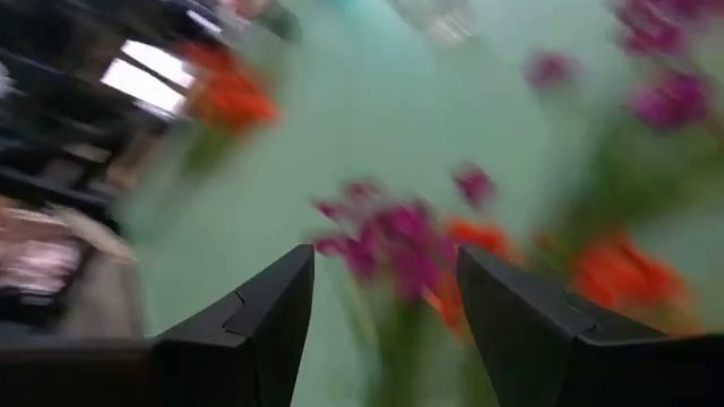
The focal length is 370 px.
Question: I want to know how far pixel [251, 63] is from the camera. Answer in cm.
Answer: 50.6 cm.

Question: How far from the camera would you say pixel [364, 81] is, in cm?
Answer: 36.9 cm.

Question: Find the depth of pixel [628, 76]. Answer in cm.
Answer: 23.4 cm.

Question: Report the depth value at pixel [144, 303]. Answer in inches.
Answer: 17.4 in.

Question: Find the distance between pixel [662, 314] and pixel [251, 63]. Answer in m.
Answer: 0.506 m.

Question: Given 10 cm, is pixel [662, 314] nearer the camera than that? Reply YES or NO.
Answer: NO.

